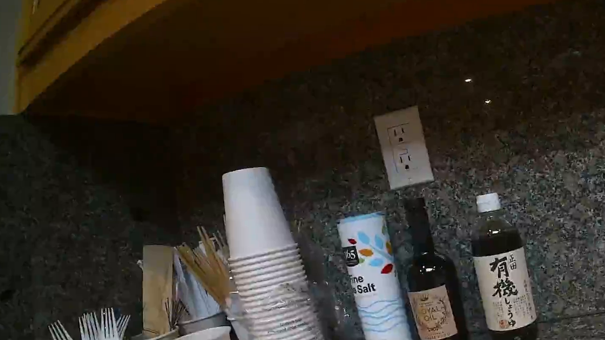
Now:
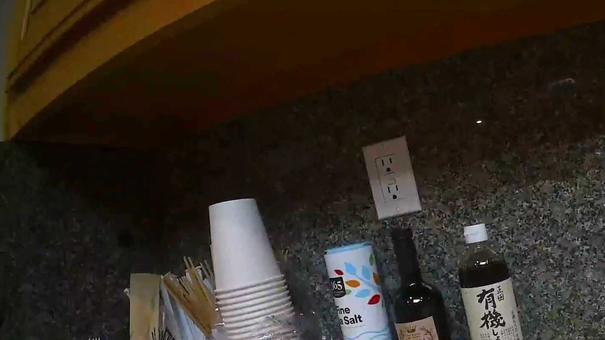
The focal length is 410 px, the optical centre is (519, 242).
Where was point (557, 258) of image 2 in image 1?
[569, 229]
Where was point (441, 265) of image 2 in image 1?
[453, 235]
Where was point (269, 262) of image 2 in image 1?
[283, 231]
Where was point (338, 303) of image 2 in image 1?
[351, 272]
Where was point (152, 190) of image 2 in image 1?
[164, 163]
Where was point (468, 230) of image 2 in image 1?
[480, 200]
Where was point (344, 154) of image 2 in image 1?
[356, 124]
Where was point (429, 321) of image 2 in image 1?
[442, 290]
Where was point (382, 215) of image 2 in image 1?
[394, 185]
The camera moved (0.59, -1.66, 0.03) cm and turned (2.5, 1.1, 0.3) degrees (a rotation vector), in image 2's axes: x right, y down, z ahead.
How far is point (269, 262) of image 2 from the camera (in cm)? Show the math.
Match in image 1: (283, 231)
Lens distortion: too large to triangulate
Depth ≈ 49.6 cm
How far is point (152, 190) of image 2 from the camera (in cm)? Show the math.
Match in image 1: (164, 163)
Lens distortion: too large to triangulate
Depth ≈ 61.4 cm
